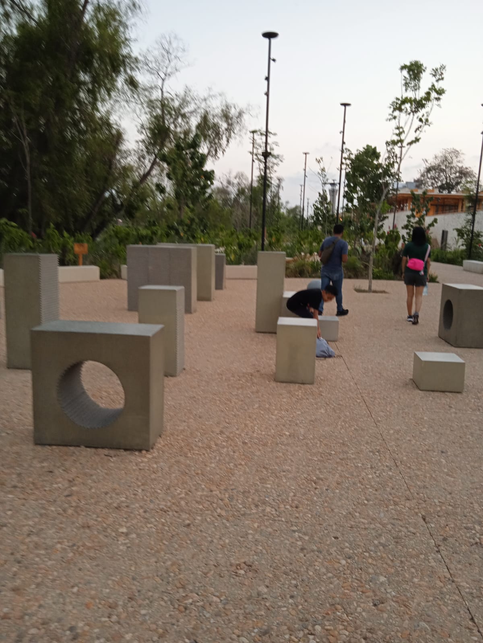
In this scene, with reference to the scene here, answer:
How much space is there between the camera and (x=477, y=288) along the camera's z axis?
29.9ft

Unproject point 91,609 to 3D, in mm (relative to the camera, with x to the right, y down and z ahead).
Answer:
(-670, 1288, 2586)

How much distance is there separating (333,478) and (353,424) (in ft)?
3.99

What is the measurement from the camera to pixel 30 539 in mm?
3133

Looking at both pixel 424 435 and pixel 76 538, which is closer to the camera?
pixel 76 538

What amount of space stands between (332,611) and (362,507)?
1.08 metres

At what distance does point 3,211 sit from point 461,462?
71.2ft

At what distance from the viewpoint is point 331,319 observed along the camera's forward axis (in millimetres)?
9266

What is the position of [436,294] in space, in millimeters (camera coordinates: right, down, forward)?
(5512, -755, 16359)

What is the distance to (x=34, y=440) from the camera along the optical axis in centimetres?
451

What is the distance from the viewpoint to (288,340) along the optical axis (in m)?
6.61

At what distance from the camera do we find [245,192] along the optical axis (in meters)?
46.2

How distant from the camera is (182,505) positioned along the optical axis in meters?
3.59

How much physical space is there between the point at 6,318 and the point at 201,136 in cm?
1818

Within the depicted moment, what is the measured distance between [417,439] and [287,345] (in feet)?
6.93

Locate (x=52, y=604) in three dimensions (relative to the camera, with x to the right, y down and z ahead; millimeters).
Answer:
(-851, 1277, 2611)

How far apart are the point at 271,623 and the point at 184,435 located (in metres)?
2.38

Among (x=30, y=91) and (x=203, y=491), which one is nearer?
(x=203, y=491)

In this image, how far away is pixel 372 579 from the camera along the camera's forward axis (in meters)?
2.90

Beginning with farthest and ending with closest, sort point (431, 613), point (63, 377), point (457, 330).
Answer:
point (457, 330)
point (63, 377)
point (431, 613)

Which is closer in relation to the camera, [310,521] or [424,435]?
[310,521]

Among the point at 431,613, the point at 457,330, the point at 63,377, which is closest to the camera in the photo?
the point at 431,613

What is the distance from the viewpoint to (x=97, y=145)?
72.5ft
